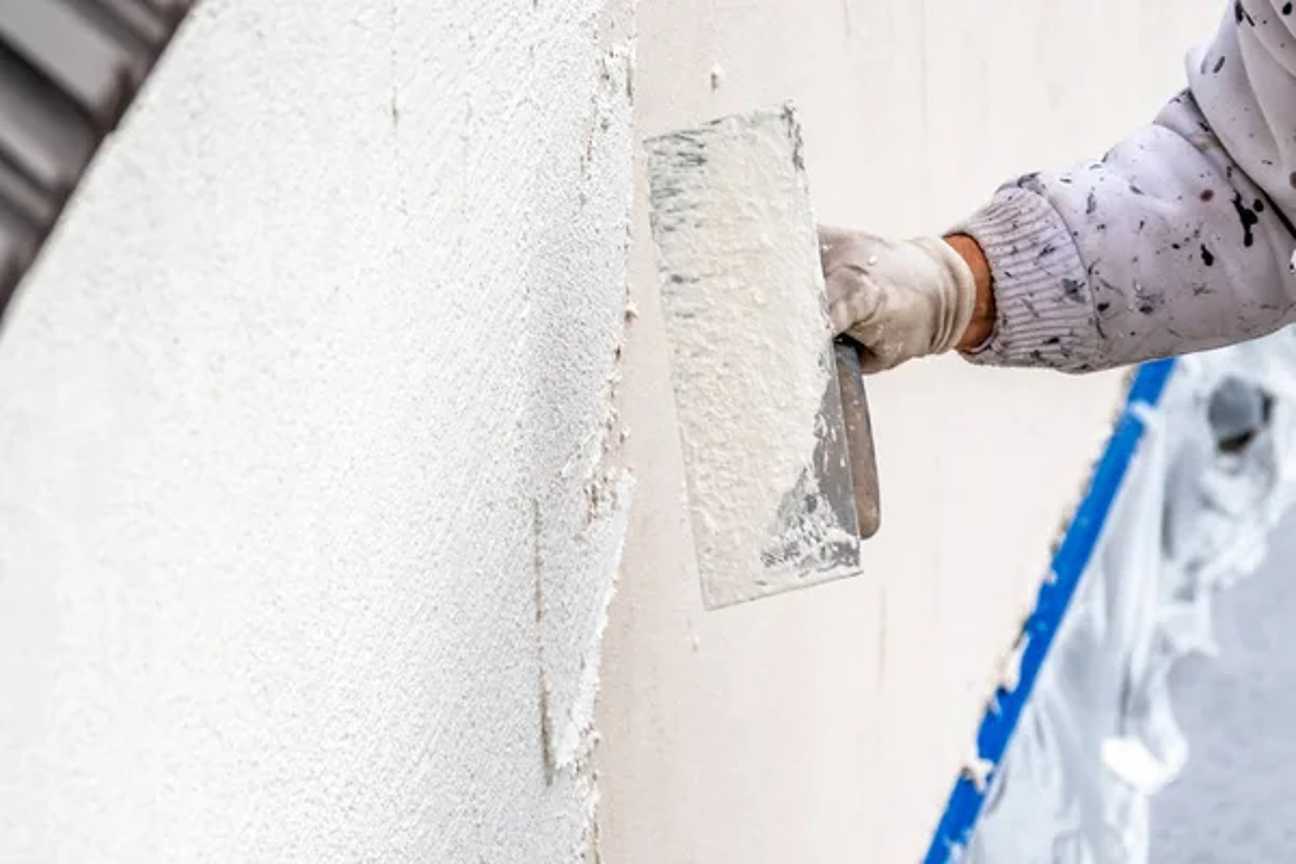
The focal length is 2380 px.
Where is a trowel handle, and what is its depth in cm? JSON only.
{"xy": [858, 437], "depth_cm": 138.2}
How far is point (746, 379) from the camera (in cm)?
131.2
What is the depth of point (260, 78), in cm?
91.4
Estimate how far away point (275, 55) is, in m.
0.923
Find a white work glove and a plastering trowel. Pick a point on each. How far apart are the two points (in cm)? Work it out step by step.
White work glove: pixel (895, 294), depth ≈ 152.7 cm
Plastering trowel: pixel (759, 361), depth ≈ 131.4 cm
Gap in the image plane ≈ 10.9 cm
Depth gap = 152.7 − 131.4 = 21.3 cm
Straight-line distance = √(gap in the image plane² + depth gap²) = √(10.9² + 21.3²) = 23.9 cm
